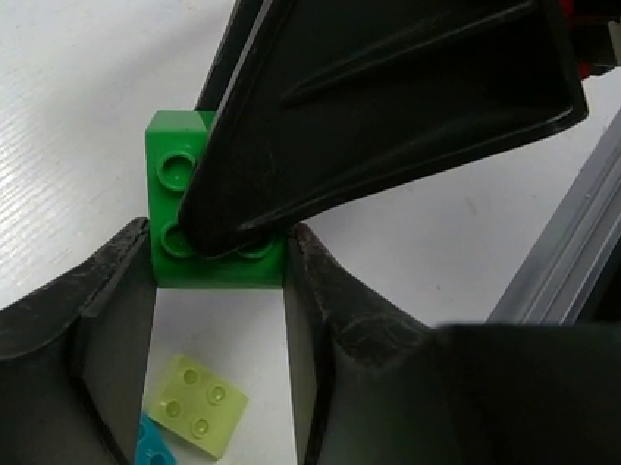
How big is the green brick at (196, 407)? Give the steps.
True size: about 3.2 cm
Edge pixels: (179, 437), (216, 375)
Size in the image = sqrt((216 - 179)^2 + (437 - 375)^2) = 72 px
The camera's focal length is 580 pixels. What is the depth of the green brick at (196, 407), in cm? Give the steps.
Depth = focal length * true size / size in the image = 580 * 3.2 / 72 = 25.8 cm
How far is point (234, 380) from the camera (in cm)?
29.9
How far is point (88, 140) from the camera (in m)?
0.303
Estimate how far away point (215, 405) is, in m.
0.273
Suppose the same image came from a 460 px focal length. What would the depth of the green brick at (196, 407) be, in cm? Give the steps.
Depth = focal length * true size / size in the image = 460 * 3.2 / 72 = 20.4 cm
